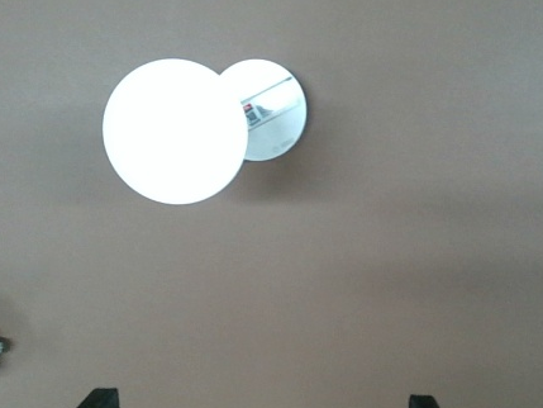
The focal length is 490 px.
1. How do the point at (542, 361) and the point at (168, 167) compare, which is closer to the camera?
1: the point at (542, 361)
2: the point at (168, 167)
2
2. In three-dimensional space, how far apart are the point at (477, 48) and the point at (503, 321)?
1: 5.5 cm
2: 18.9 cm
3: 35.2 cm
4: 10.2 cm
3
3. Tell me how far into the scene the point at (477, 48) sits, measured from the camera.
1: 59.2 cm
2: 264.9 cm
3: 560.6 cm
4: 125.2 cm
1
